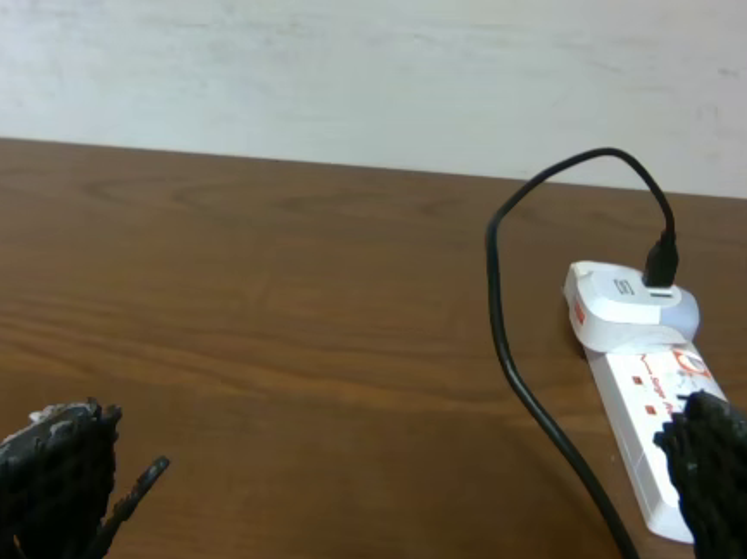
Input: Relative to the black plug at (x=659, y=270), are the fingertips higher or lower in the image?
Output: In the image, the fingertips appear lower than the black plug at (x=659, y=270).
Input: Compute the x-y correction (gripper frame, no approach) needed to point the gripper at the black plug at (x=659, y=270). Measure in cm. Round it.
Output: The gripper should go 17 cm to the right and 8 cm down.
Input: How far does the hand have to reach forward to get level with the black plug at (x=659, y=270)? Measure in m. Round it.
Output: Roughly 0.23 m.
